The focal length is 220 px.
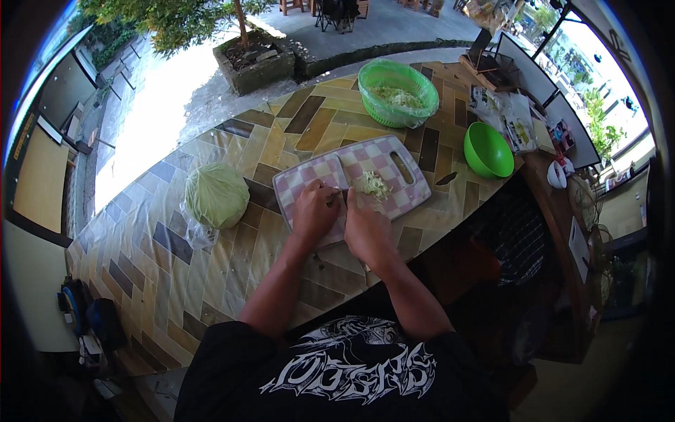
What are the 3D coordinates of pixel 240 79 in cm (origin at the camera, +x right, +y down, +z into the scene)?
(-93.8, -124.1, 172.4)

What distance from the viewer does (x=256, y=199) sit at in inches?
19.56

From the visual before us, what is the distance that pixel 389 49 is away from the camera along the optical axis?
2.301 meters

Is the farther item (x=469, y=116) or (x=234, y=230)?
(x=469, y=116)

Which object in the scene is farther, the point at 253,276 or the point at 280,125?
the point at 280,125

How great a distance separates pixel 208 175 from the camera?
399 mm

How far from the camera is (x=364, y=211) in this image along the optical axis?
0.390 meters

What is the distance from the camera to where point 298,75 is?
218.6 cm

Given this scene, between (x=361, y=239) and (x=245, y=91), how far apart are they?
218.7 cm

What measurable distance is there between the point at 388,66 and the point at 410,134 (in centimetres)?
21.8

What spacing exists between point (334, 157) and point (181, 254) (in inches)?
18.28

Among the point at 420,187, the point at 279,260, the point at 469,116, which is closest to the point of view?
the point at 279,260

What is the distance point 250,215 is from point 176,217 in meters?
0.227

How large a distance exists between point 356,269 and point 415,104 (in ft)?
1.527

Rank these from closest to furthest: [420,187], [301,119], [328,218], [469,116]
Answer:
[328,218] < [420,187] < [301,119] < [469,116]

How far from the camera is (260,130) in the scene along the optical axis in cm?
56.4

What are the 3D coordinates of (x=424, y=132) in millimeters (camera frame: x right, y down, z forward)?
(275, -224, 599)

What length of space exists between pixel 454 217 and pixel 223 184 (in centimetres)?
56.8

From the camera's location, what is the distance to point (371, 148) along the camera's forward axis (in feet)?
1.807

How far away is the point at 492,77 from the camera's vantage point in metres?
0.763

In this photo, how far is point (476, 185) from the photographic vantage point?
555 millimetres

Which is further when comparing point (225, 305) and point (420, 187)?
point (420, 187)

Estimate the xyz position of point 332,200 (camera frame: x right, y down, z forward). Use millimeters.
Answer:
(-7, -10, 470)
